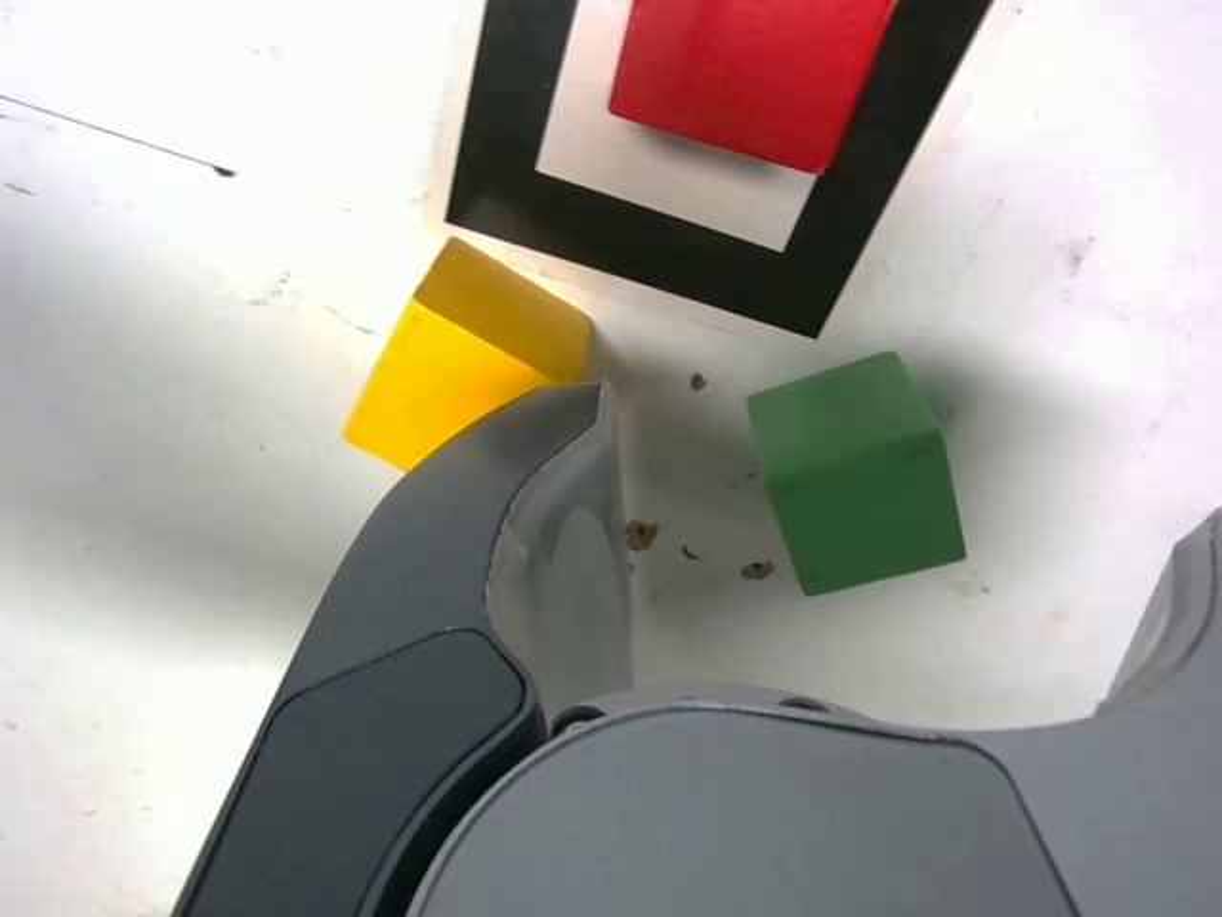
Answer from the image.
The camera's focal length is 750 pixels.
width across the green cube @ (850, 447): 0.039 m.
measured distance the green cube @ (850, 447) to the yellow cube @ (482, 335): 0.084 m.
